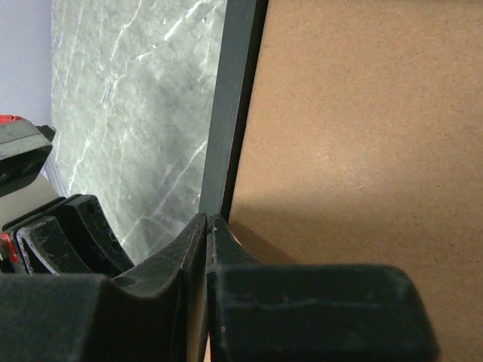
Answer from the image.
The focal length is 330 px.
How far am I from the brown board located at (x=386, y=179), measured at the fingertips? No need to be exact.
about 8cm
